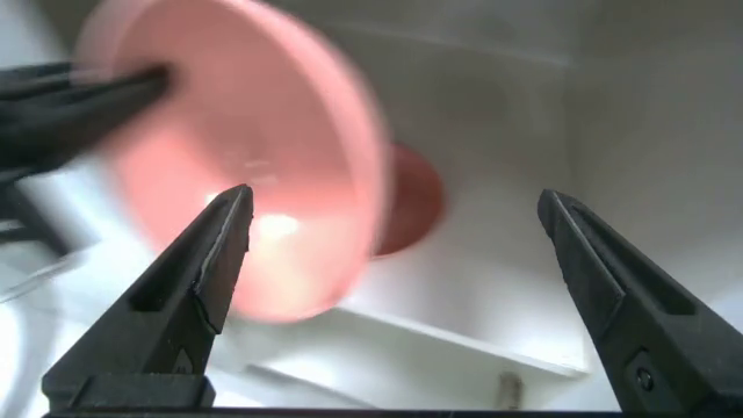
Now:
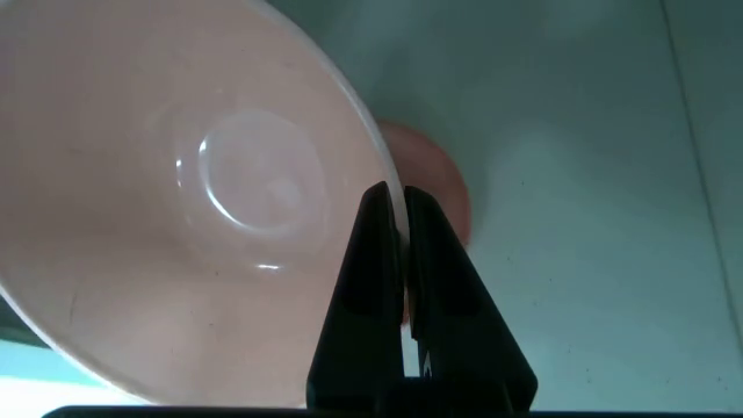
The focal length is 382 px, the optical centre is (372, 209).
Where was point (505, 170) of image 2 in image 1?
[468, 185]
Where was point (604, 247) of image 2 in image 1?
[521, 237]
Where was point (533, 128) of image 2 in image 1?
[488, 164]
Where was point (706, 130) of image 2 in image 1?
[585, 181]
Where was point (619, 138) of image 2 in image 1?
[538, 179]
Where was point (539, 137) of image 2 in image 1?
[491, 170]
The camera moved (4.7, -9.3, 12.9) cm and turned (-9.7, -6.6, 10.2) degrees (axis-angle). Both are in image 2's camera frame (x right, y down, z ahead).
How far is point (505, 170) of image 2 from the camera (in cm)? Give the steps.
In image 1: (468, 185)
Lens distortion: small
With the camera's turn undone = (468, 185) rotated by (9.7, 6.6, -10.2) degrees = (508, 95)
Shift in y = 95 - 170 = -75 px
Pixels from centre = 95 - 209 = -114 px
Depth = (focal length * move down - pixels from centre * move ahead) / shift = (382 * (-9.3) - (-114) * 12.9) / (-75) = (-3552.6 - (-1470.6)) / (-75) = -2082 / (-75) = 27.8 cm
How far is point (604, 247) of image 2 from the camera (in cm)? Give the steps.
In image 1: (521, 237)
Lens distortion: small
With the camera's turn undone = (521, 237) rotated by (9.7, 6.6, -10.2) degrees = (573, 139)
Shift in y = 139 - 247 = -108 px
Pixels from centre = 139 - 209 = -70 px
Depth = (focal length * move down - pixels from centre * move ahead) / shift = (382 * (-9.3) - (-70) * 12.9) / (-108) = (-3552.6 - (-903)) / (-108) = -2649.6 / (-108) = 24.5 cm
